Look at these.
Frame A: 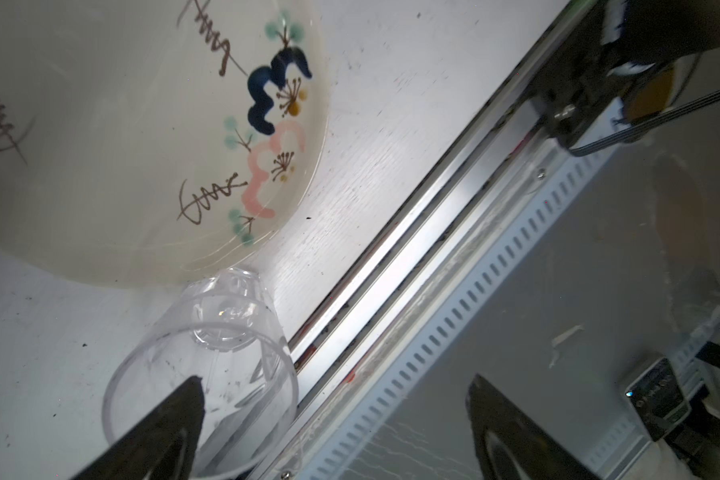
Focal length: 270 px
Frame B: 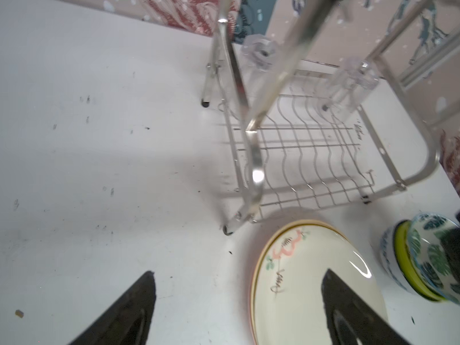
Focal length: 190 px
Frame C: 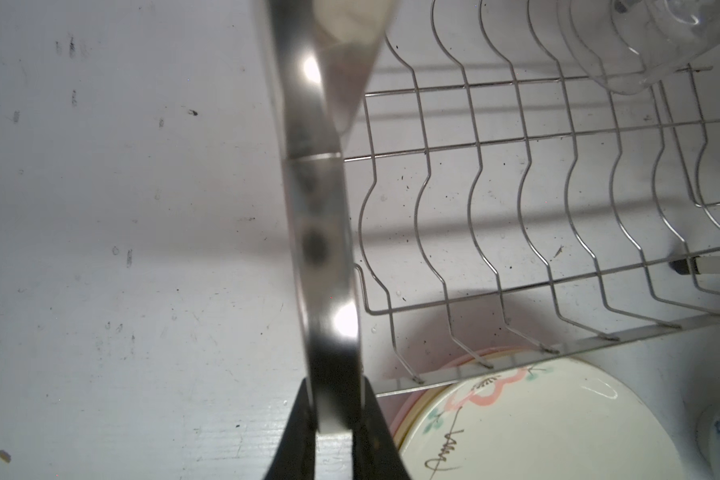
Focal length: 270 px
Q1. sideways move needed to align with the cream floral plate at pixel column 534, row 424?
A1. Approximately 5.3 inches to the right.

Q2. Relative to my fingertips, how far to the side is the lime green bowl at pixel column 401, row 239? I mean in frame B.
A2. My estimate is 10.4 inches to the right.

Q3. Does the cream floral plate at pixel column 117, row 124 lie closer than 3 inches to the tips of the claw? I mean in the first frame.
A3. No

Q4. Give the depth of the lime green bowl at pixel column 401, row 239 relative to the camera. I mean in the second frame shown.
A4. The depth is 12.2 inches.

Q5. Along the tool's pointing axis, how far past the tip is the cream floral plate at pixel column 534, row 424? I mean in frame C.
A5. Around 1.7 inches forward.

